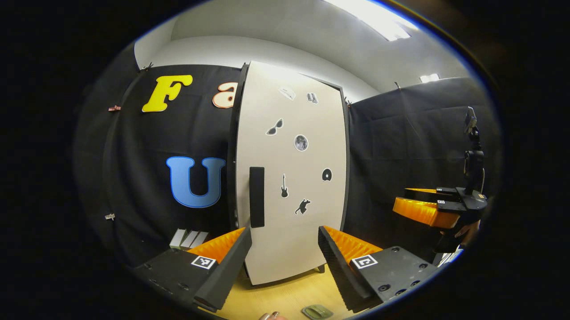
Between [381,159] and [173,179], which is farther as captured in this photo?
[381,159]

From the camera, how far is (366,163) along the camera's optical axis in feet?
3.447

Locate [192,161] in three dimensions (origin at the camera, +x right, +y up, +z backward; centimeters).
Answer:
(-48.2, 0.7, -64.9)

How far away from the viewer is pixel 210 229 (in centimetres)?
65.7

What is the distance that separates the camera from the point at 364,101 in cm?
110.3

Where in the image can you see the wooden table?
[285,295]

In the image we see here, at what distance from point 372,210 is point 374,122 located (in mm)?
837

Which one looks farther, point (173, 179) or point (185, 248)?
point (173, 179)

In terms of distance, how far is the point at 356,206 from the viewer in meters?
1.051

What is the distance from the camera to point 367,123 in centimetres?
107.3

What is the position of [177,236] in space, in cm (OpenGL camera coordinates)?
(-42.7, -34.0, -37.6)

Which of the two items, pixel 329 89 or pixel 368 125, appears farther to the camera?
pixel 368 125

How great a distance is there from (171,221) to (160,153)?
43.8cm

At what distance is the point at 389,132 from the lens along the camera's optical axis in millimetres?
876

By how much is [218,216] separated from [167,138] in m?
0.570

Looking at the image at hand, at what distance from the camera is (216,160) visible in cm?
70.7

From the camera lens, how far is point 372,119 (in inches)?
40.47

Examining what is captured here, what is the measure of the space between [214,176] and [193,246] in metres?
0.436
